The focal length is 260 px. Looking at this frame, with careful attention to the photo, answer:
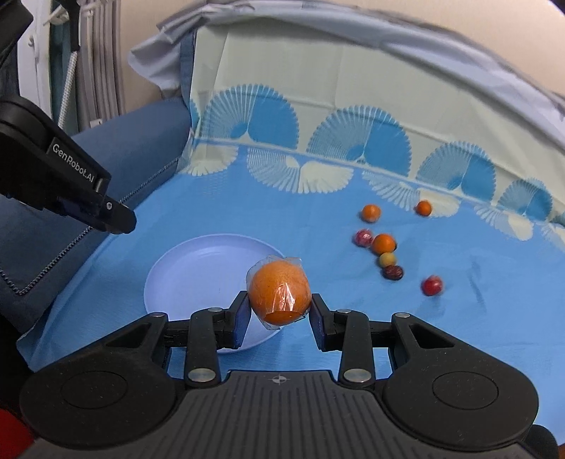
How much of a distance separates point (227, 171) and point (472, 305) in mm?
588

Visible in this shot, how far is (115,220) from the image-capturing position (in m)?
0.161

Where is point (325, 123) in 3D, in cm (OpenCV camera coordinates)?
(11.3, -28.2, 61.3)

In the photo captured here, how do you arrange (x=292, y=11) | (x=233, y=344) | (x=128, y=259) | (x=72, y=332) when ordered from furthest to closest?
1. (x=292, y=11)
2. (x=128, y=259)
3. (x=72, y=332)
4. (x=233, y=344)

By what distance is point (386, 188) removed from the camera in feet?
1.961

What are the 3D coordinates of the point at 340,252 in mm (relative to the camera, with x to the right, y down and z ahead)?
(98, 25, 421)

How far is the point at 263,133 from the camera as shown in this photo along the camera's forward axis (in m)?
0.644

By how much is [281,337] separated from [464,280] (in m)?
0.326

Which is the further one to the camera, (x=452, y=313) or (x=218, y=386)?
(x=452, y=313)

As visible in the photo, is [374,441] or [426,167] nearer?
[374,441]

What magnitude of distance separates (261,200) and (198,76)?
0.420 m

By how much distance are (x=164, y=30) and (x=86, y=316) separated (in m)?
0.722

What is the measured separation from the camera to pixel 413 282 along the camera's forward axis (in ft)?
1.207

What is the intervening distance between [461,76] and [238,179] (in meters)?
0.637

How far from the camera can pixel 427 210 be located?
51.0 centimetres

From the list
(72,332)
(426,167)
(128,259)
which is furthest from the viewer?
(426,167)

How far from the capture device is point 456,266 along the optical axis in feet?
1.305

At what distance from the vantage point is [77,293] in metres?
0.291

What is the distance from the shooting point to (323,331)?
0.313 feet

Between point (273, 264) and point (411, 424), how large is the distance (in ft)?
0.351

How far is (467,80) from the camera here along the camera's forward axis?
46.5cm

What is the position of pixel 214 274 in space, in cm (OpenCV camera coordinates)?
(-9.1, 5.2, 35.7)
